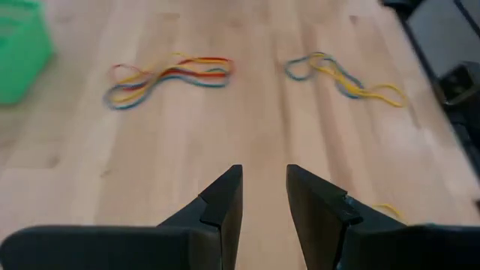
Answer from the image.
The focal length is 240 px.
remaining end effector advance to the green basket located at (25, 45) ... 173 millimetres
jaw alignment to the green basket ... left: 238 millimetres; up: 60 millimetres
